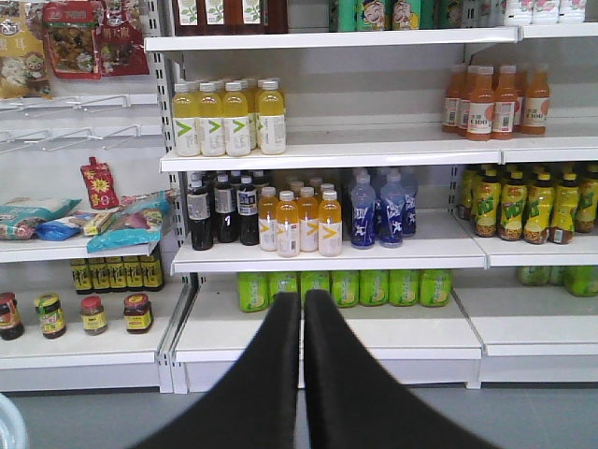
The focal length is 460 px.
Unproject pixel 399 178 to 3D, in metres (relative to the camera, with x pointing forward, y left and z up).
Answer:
(1.334, -0.296, 0.093)

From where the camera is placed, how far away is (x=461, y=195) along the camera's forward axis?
5.032 feet

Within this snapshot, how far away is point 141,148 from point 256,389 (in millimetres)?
1577

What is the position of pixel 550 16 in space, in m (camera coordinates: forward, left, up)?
(1.163, -0.635, 0.486)

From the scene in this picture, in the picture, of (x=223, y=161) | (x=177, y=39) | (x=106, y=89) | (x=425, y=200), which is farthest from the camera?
(x=425, y=200)

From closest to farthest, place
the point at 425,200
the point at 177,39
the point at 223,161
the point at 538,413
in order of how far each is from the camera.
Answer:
the point at 177,39 → the point at 223,161 → the point at 538,413 → the point at 425,200

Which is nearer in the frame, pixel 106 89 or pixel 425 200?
pixel 106 89

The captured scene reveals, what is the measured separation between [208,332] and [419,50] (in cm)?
108.5

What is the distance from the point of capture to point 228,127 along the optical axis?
1.203m

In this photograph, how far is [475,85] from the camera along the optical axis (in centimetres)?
127.4

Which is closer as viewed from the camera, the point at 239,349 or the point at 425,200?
the point at 239,349

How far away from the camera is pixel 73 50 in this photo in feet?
4.628

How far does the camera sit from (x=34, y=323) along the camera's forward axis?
4.965 feet

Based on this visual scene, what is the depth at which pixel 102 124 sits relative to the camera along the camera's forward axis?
1510mm

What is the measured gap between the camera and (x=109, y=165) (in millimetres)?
1565

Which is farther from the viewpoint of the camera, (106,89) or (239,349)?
(106,89)

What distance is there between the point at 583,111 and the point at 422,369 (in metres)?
0.956

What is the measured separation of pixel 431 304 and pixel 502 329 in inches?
8.53

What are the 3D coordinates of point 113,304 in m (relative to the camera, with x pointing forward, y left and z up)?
(1.590, 0.626, -0.321)

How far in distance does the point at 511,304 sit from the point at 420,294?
297 mm

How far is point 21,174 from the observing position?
5.153 feet

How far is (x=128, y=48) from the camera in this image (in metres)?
1.410

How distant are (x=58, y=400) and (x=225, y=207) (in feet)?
2.555
